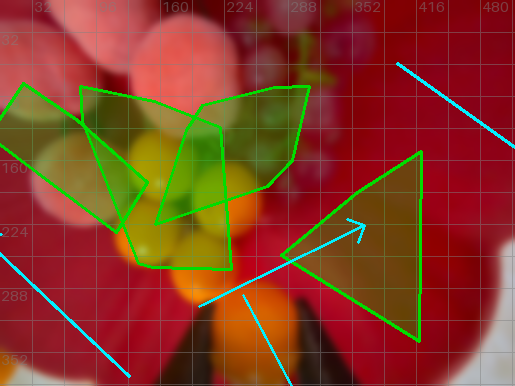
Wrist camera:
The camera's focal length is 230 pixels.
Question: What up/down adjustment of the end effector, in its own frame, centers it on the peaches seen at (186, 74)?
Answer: up: 0.082 m

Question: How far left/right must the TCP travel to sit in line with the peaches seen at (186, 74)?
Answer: left: 0.022 m

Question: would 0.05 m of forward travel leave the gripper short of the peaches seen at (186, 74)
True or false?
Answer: false

